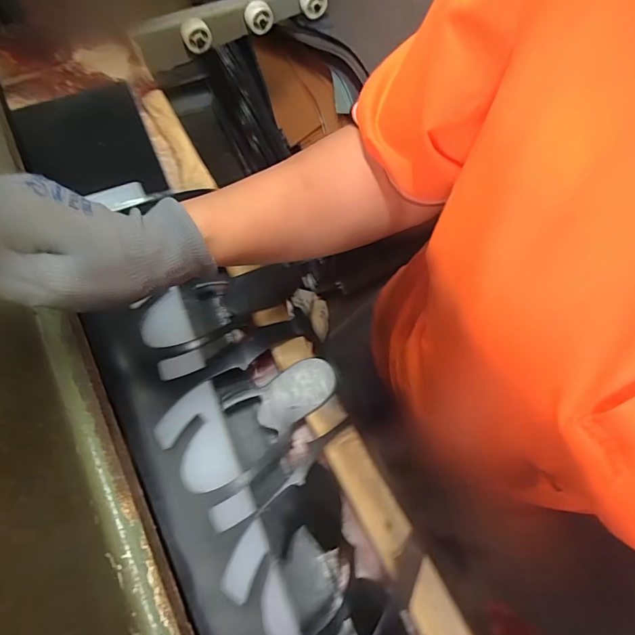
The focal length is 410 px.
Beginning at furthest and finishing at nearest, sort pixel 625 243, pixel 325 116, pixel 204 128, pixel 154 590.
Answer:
pixel 204 128 > pixel 325 116 > pixel 154 590 > pixel 625 243

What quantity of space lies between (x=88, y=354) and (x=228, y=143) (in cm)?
145.7

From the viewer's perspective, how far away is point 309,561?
0.334 meters

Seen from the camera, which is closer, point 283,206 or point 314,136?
point 283,206

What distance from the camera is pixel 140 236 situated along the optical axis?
9.11 inches

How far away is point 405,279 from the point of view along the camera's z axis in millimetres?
467

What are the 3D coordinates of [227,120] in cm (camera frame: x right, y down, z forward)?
(-31.2, -68.7, 144.0)

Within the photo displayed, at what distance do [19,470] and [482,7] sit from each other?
0.321 metres

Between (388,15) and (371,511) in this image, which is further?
(388,15)

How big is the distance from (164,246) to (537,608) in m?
1.297

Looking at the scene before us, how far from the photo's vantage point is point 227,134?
5.131 ft

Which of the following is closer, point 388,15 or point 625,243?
point 625,243

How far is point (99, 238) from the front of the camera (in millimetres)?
213

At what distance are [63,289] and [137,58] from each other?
1.738 feet

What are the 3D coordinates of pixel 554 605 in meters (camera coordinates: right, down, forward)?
(0.603, 0.734, 1.054)

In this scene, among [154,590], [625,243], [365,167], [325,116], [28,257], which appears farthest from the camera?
[325,116]

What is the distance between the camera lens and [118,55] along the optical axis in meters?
0.570

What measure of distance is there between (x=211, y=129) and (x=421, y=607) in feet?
5.391

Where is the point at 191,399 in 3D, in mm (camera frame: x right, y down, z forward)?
(-109, 71, 359)

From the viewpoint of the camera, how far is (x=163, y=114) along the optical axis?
1.717 ft

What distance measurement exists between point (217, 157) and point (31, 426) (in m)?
1.563

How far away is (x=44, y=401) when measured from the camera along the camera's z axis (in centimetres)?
27.8

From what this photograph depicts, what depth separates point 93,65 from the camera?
1.835ft
